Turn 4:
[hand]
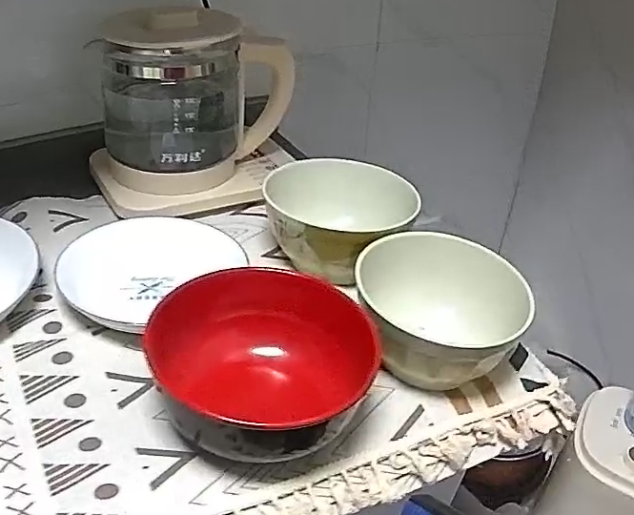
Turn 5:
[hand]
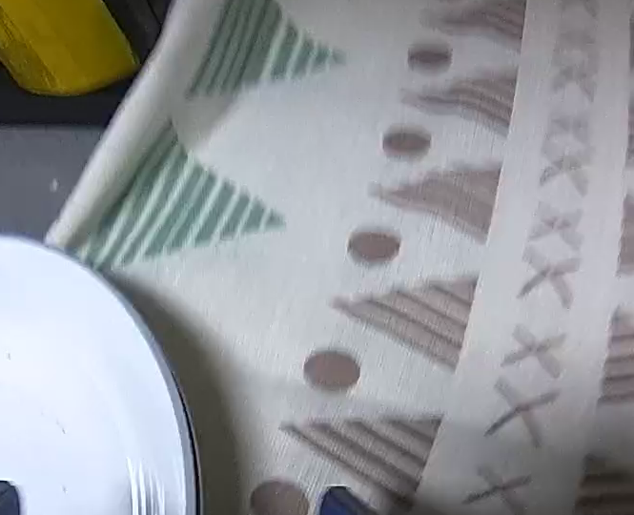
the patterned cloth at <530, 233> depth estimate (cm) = 23.2
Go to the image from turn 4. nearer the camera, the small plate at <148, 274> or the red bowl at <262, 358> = red bowl
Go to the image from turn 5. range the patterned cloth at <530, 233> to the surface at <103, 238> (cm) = 15.8
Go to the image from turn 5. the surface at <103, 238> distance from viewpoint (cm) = 26.5
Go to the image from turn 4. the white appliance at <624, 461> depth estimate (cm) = 88.0
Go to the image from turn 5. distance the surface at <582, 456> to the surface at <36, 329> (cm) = 16.6
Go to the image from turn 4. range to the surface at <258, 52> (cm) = 74.1
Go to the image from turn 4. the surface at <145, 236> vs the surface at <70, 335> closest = surface at <70, 335>
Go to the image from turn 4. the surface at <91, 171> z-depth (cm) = 80.7
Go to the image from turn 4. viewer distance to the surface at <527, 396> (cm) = 59.8
